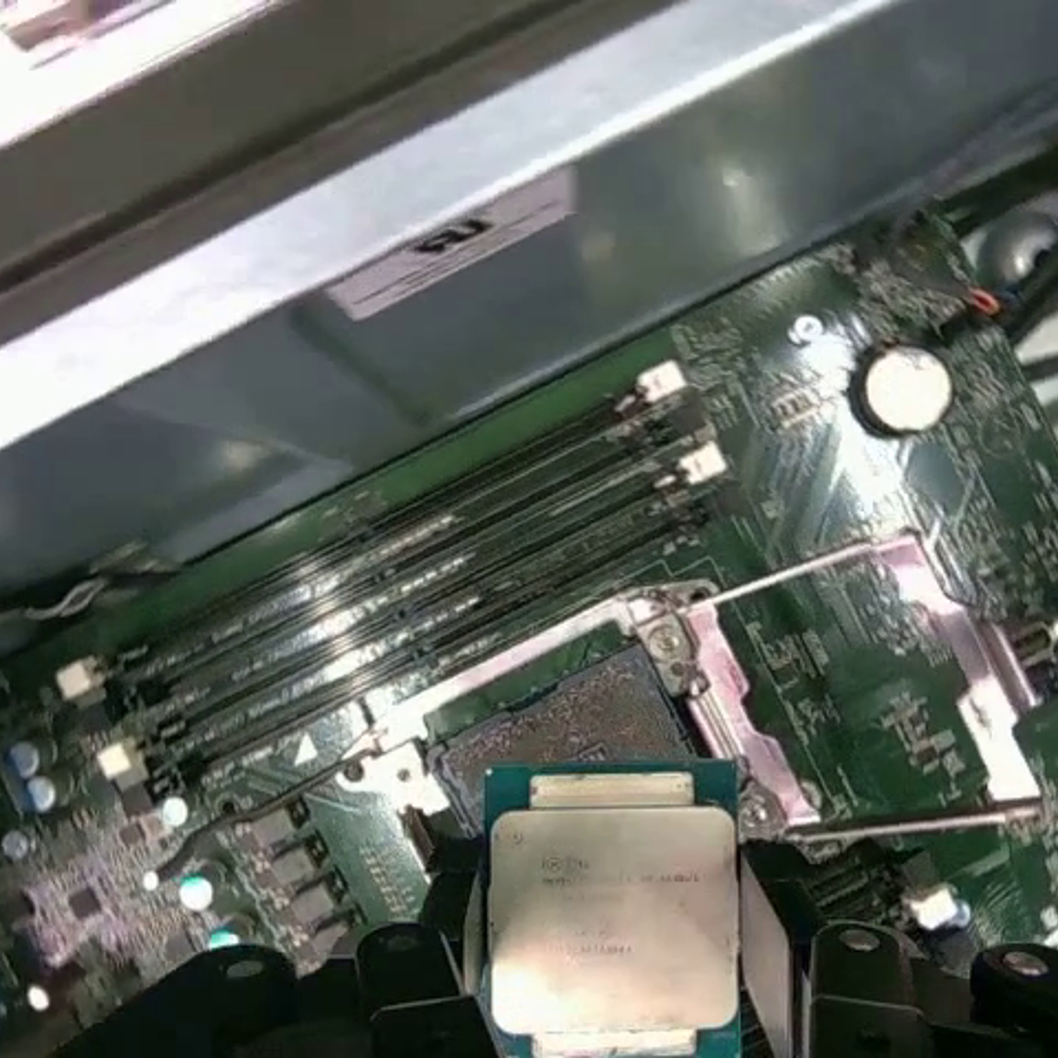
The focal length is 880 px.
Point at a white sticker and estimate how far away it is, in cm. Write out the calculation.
Pixel: (543, 203)
Endpoints: (340, 303), (575, 186)
Size in pixels = √((575 − 340)² + (303 − 186)²) = 263 px
Actual size ≈ 3.1 cm
Distance from the camera = focal length × actual size ÷ size in pixels = 880 × 3.1 ÷ 263 = 10.4 cm
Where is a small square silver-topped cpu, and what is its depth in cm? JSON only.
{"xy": [611, 902], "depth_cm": 15.2}
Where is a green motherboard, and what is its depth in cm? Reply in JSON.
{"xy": [135, 799], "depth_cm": 19.6}
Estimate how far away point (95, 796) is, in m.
0.215
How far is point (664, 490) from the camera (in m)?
0.210
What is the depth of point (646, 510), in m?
0.213
